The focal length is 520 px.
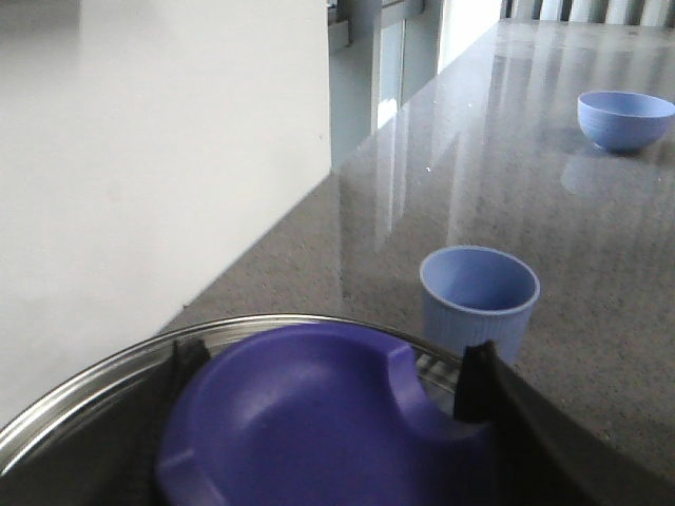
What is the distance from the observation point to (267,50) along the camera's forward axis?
1.856ft

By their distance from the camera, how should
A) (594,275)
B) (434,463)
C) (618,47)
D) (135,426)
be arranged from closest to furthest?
(135,426), (434,463), (594,275), (618,47)

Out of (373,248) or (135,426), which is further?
(373,248)

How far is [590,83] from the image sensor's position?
4.219 feet

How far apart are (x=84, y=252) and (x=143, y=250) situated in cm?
6.4

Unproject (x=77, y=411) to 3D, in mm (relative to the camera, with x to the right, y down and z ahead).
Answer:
(-80, 55, 161)

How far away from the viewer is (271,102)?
59.7 cm

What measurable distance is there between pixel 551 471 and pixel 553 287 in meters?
0.504

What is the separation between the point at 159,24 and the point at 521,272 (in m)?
0.335

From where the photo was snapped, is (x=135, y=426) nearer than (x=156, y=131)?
Yes

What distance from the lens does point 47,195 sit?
13.59 inches

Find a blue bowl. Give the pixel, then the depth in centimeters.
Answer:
[624, 118], 80.3 centimeters

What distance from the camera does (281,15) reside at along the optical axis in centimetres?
57.6

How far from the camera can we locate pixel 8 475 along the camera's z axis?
63 millimetres

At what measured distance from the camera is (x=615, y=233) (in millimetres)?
635

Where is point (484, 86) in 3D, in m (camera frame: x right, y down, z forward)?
(0.350, -0.347, 1.249)

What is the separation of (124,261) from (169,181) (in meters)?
0.080

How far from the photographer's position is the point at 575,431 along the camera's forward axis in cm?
8.0
